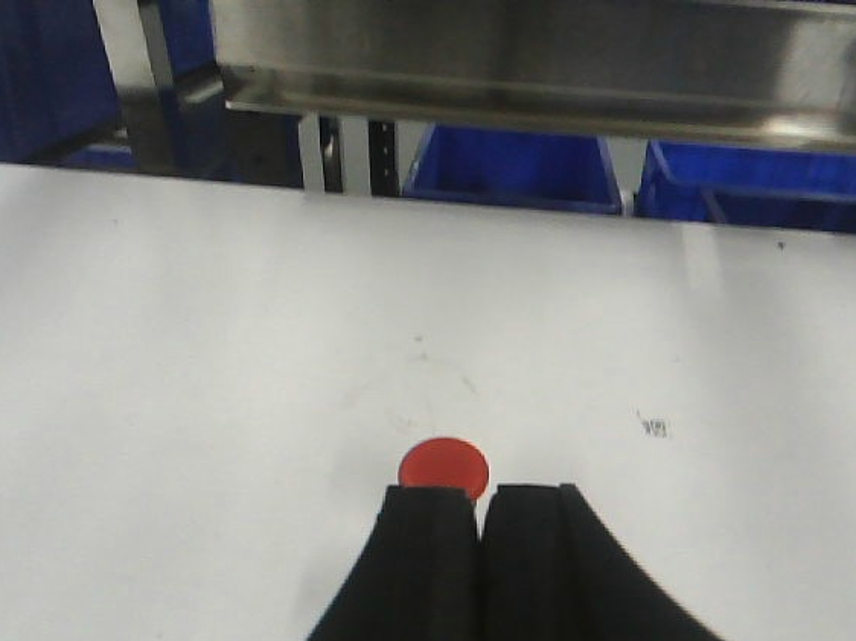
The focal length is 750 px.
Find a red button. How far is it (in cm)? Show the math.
Location: (439, 463)
Opposite edges: (404, 457), (488, 473)
Apparent size = √((488 − 404)² + (473 − 457)²) = 86 px
True size ≈ 3.6 cm
Distance from the camera = focal length × true size / apparent size = 750 × 3.6 / 86 = 31.4 cm
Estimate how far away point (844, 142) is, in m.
0.539
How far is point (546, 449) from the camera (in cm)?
42.3
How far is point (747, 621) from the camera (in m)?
0.359
